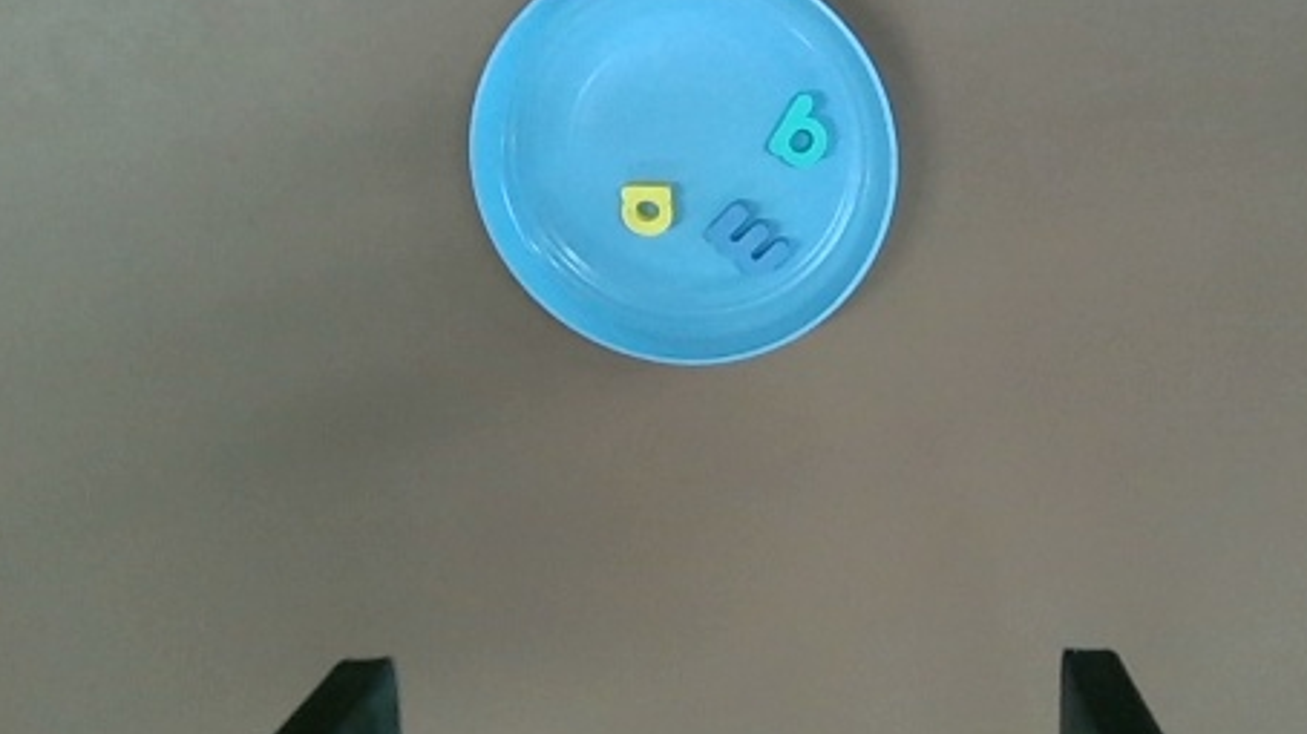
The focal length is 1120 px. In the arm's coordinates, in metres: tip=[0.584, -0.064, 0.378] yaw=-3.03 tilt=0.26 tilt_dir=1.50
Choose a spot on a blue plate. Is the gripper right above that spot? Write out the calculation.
Blue plate: at (686, 151)
Going straight down, the gripper lands at: (820, 112)
Gap right in the image ≈ -0.065 m
Gap up in the image ≈ -0.019 m
Image right, in the arm's axes = (cos(yaw), sin(yaw)) = (cos(-3.03), sin(-3.03)) = (-0.994, -0.111)
Image up, in the arm's axes = (-sin(yaw), cos(yaw)) = (0.111, -0.994)
Move = gap right × image right + gap up × image up = -0.065 × (-0.994, -0.111) + (-0.019) × (0.111, -0.994) = (0.063, 0.026) m
Target = tip + move = (0.584, -0.064) + (0.063, 0.026) = (0.647, -0.038) m
Distance to move = √(0.063² + 0.026²) = 0.068 m
Lined up (within 0.02 m)? 0.068 ≥ 0.02, so no
